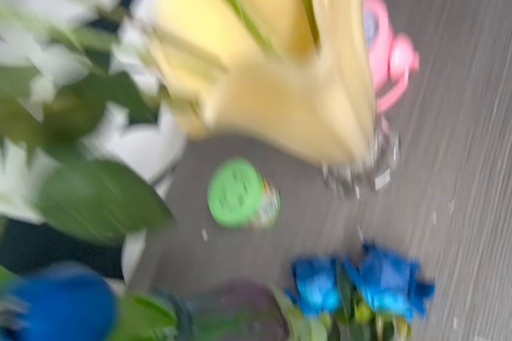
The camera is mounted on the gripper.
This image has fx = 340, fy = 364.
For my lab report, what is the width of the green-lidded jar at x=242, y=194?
approx. 3.1 inches
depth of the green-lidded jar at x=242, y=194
approx. 14.5 inches
